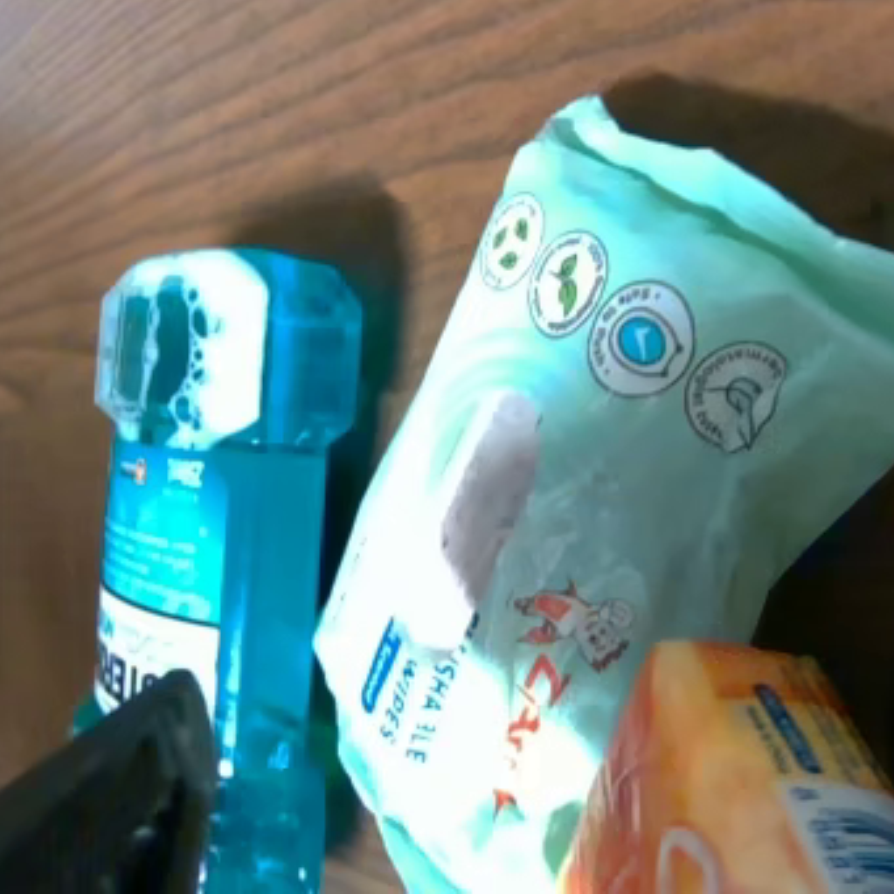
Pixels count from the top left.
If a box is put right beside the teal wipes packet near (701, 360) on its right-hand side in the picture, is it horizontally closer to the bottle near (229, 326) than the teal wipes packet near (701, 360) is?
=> no
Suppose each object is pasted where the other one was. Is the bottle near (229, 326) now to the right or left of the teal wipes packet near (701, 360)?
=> right
